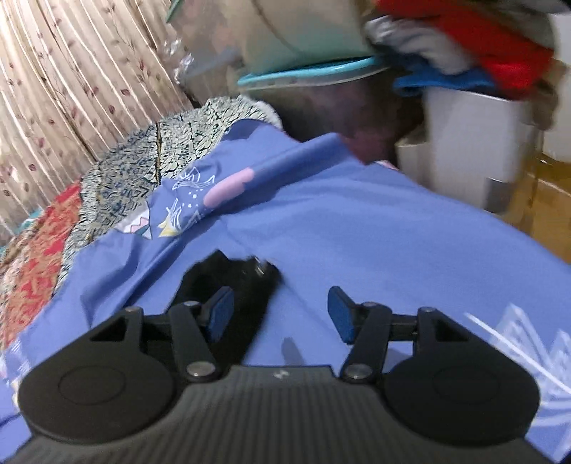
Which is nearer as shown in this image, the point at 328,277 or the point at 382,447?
the point at 382,447

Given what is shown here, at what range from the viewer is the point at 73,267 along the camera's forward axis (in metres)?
0.38

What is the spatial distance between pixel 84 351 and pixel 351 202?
303 millimetres

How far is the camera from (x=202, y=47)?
24.55 inches

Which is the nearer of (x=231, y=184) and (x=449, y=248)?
(x=449, y=248)

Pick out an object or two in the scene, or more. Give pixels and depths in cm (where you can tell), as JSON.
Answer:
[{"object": "teal-rimmed tub", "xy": [307, 77], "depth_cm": 35.3}, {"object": "blanket", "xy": [118, 178], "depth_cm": 57.7}, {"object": "white bin", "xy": [471, 143]}, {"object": "pants", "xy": [228, 275]}]

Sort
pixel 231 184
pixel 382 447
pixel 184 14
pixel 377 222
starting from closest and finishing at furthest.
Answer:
pixel 382 447, pixel 377 222, pixel 231 184, pixel 184 14

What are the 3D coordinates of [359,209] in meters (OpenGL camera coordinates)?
(0.094, 0.024, -0.300)

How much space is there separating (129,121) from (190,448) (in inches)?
51.34

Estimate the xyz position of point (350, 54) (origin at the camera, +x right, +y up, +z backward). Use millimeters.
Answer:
(94, 232, -288)

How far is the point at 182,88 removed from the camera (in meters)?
0.89

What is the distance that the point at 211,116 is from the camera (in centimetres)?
58.1

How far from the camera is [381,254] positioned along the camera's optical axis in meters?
0.24

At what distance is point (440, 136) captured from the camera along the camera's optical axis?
280 millimetres

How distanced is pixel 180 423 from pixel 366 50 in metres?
0.36

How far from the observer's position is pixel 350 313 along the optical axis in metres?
0.09

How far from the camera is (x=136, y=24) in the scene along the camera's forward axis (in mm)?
798

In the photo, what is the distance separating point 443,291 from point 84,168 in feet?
4.37
